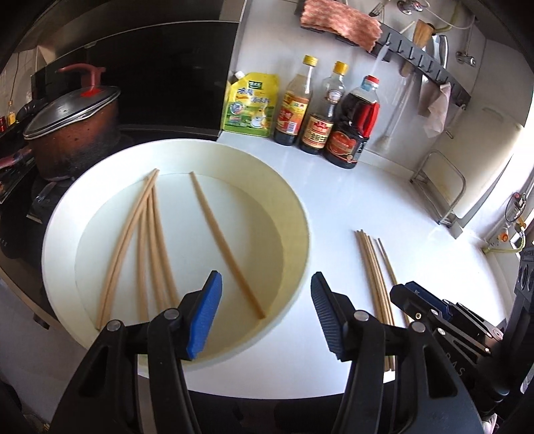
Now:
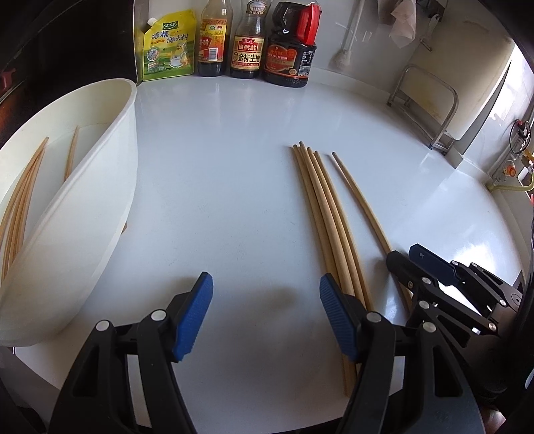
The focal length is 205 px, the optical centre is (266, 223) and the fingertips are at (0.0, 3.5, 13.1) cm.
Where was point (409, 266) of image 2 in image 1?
[416, 299]
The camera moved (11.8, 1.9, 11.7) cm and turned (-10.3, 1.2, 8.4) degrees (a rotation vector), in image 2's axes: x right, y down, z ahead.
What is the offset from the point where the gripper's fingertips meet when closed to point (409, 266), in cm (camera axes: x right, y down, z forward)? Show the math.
In image 1: (416, 299)
Lens distortion: too large to triangulate
Depth by eye ≈ 12.5 cm
Right of the camera ≈ 10.8 cm
Down from the camera ≈ 3.2 cm
From the fingertips = (right, down, depth) − fingertips = (10.8, 3.2, 12.5) − (0.0, 3.5, 13.1) = (10.8, -0.3, -0.6) cm
Between the fingers? no
